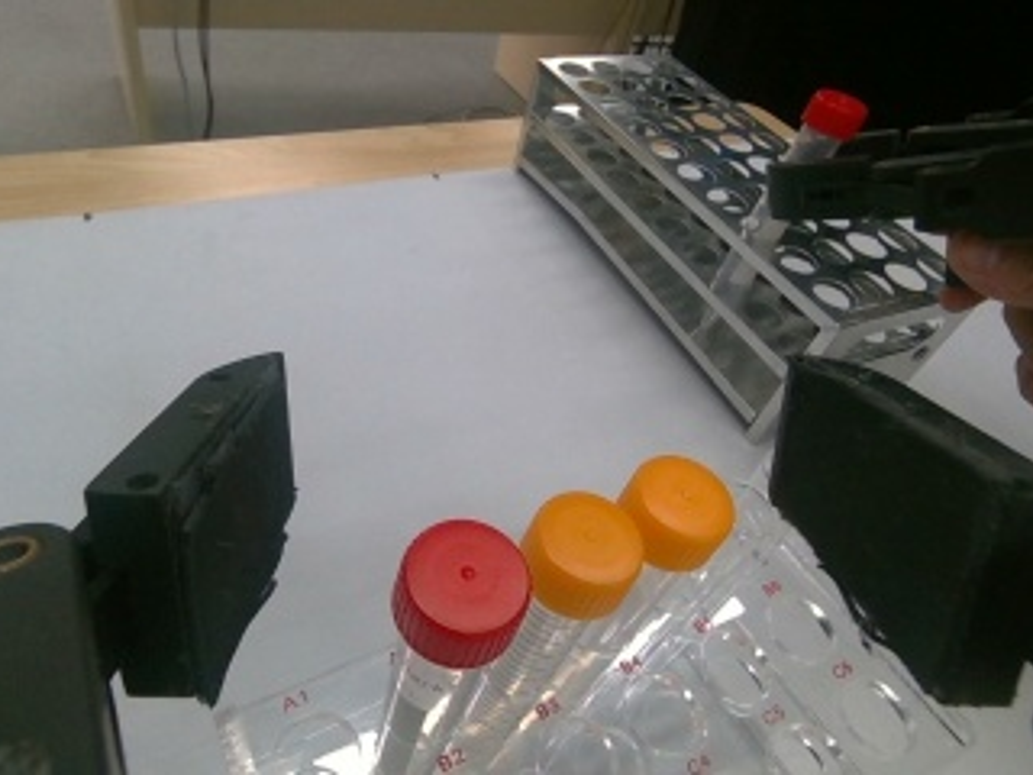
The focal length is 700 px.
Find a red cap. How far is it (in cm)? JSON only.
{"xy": [460, 602], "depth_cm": 10.5}
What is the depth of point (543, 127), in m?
0.42
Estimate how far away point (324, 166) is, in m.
0.47
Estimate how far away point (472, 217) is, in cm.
41.6
